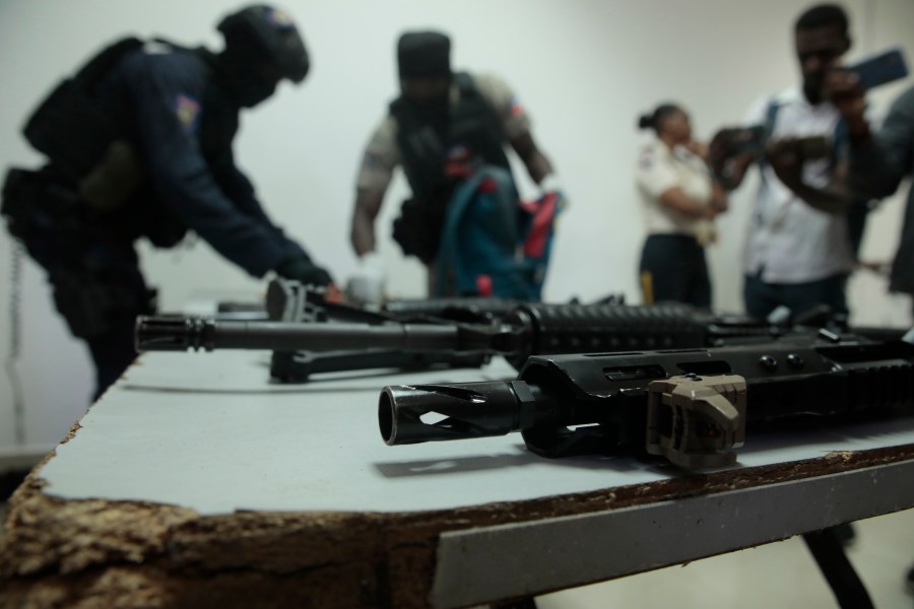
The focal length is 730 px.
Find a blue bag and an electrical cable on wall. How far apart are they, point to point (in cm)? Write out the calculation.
Blue bag: at (496, 239), depth ≈ 209.8 cm
Electrical cable on wall: at (15, 342), depth ≈ 208.0 cm
Gap across the image ≈ 139.7 cm
Depth gap = 209.8 − 208.0 = 1.8 cm
Straight-line distance = √(gap across the image² + depth gap²) = √(139.7² + 1.8²) = 139.7 cm
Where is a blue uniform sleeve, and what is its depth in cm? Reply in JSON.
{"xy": [194, 173], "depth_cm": 168.3}
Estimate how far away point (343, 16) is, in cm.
245.6
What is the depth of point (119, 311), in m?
1.727
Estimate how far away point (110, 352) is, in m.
1.752
